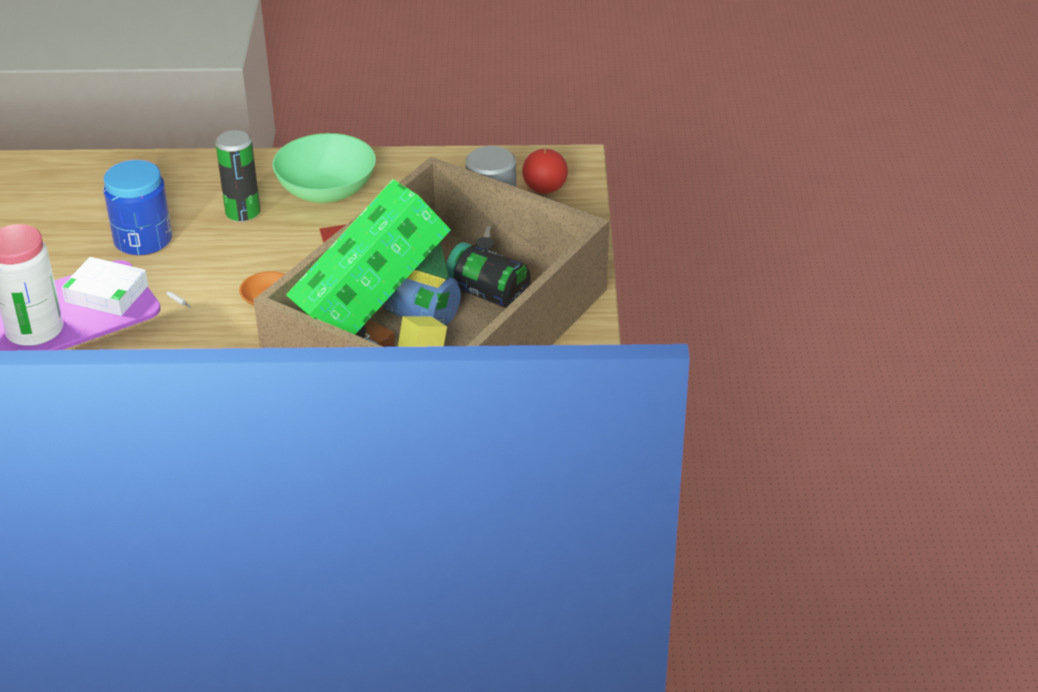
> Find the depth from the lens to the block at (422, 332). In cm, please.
227cm.
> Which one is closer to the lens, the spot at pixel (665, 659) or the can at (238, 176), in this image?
The spot at pixel (665, 659).
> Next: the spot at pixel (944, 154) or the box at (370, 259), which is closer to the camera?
The box at (370, 259).
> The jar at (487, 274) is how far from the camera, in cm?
239cm.
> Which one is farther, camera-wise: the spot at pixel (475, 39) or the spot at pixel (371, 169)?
The spot at pixel (475, 39).
